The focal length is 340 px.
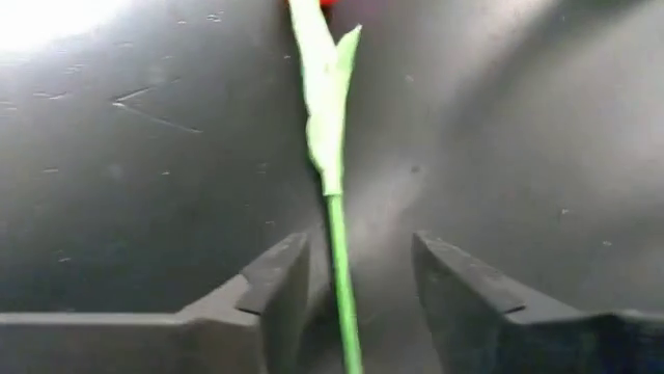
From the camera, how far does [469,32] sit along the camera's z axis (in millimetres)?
195

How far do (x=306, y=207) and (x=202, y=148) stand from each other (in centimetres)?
5.1

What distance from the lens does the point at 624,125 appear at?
19.9 cm

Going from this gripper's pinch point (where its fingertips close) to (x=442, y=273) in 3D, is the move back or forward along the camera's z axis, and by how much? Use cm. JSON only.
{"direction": "back", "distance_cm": 2.7}

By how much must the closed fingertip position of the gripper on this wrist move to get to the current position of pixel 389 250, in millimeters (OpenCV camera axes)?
(14, 8, 37)

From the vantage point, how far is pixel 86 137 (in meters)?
0.13

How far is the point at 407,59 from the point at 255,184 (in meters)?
0.10

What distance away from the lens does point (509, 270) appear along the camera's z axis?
155mm

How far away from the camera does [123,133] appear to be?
0.14m

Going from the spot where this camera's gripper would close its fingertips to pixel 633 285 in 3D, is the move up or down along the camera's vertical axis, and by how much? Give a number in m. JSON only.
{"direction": "down", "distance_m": 0.029}

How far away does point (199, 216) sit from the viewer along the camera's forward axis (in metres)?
0.13

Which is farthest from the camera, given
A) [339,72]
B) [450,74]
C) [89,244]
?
[450,74]

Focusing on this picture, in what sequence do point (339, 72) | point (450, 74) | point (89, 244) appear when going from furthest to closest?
point (450, 74) → point (339, 72) → point (89, 244)

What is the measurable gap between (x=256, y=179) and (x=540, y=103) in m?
0.16

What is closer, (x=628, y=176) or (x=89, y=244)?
(x=89, y=244)

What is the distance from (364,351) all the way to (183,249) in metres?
0.08

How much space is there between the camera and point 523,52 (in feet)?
0.65

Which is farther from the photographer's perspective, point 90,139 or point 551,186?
point 551,186

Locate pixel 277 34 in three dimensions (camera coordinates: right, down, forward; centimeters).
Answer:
(-2.8, -7.7, 16.7)

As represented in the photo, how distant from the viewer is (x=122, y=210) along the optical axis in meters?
0.13

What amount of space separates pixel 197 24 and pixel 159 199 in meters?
0.09

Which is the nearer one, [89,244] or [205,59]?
[89,244]

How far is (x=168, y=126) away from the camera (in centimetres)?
14.2

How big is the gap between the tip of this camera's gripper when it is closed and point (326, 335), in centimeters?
4.6

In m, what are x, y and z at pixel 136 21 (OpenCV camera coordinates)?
(-0.091, -0.077, 0.153)

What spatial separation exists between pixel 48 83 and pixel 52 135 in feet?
0.08

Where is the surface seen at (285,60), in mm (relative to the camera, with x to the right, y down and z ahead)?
(-24, -63, 163)
